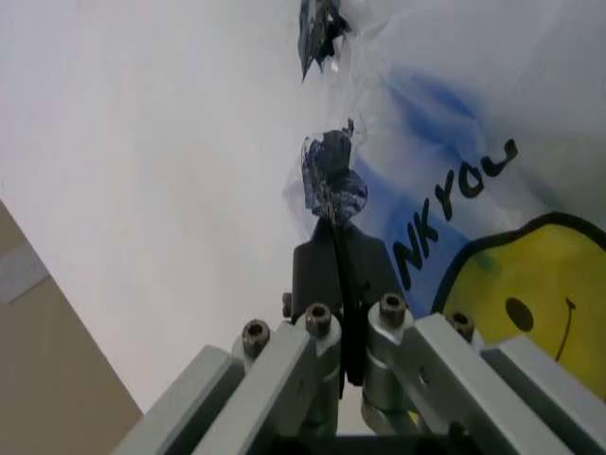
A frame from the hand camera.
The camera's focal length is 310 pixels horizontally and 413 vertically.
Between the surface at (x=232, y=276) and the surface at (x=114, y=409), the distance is 183.2 centimetres.
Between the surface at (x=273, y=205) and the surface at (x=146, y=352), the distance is 43.2 centimetres.
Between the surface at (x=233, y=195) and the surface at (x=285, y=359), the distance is 29.7 centimetres.
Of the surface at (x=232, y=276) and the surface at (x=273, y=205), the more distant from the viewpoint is the surface at (x=232, y=276).
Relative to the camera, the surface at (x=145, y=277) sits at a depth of 51.0 centimetres.
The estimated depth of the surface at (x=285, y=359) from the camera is 7.1 centimetres.
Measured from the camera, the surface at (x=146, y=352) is 60.0 centimetres away.
